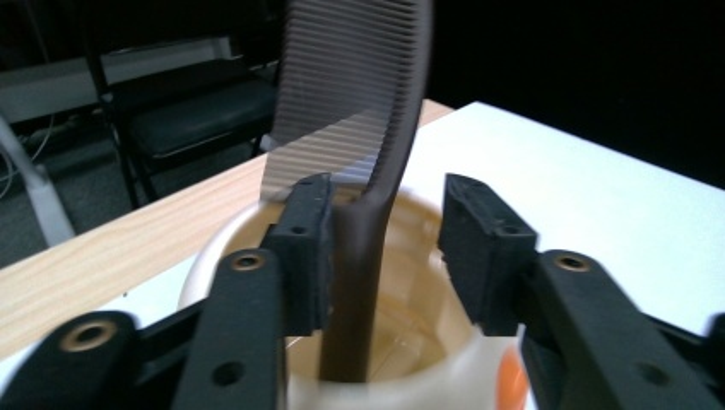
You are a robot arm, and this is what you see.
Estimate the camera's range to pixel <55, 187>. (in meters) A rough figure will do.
Around 1.27 m.
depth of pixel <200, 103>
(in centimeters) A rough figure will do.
Around 87 cm.
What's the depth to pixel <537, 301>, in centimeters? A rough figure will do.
Around 7 cm.
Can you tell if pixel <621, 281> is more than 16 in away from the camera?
No.
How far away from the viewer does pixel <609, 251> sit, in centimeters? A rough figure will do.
Around 26 cm.
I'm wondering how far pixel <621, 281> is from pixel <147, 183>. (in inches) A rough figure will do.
Around 33 in.
